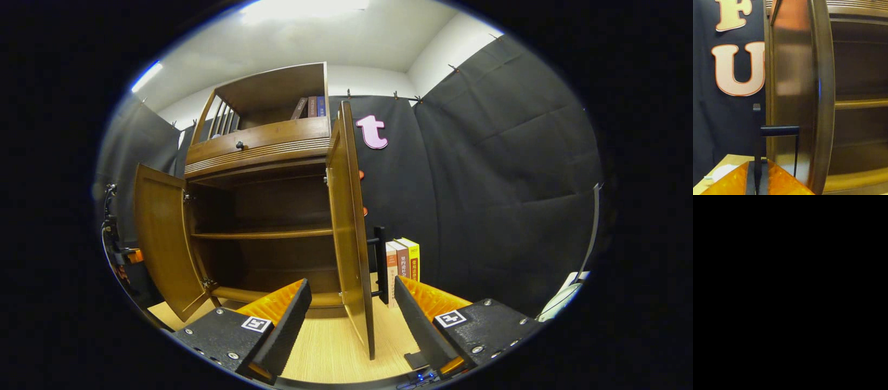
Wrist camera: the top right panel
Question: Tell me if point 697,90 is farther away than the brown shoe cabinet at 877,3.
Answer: Yep

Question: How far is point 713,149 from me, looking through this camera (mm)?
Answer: Approximately 972 mm.

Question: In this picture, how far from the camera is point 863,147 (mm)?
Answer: 722 mm.

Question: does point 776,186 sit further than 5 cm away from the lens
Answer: Yep

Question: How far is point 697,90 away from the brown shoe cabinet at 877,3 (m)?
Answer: Approximately 0.99 m.

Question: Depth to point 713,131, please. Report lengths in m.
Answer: It's roughly 0.95 m from the lens.

